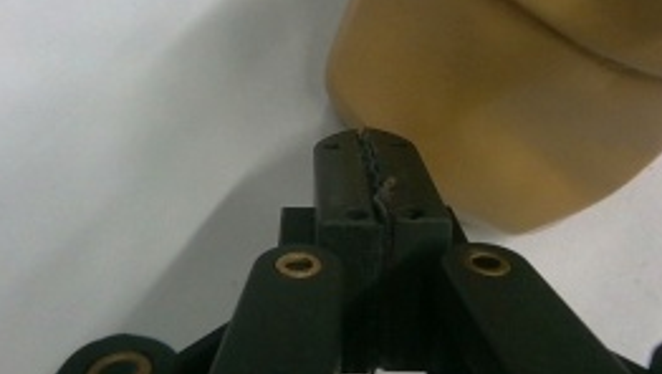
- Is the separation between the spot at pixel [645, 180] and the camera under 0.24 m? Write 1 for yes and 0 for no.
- 1
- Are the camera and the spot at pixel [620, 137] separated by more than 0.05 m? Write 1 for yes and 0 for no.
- 1
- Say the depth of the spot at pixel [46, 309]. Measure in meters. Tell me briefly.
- The camera is 0.106 m from the spot at pixel [46, 309].
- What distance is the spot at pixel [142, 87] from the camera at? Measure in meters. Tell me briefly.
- 0.125 m.
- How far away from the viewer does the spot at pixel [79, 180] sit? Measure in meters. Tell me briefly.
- The spot at pixel [79, 180] sits about 0.116 m away.
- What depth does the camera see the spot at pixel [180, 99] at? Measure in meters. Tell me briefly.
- 0.126 m, roughly.
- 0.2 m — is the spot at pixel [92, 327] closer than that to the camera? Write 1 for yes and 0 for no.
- 1
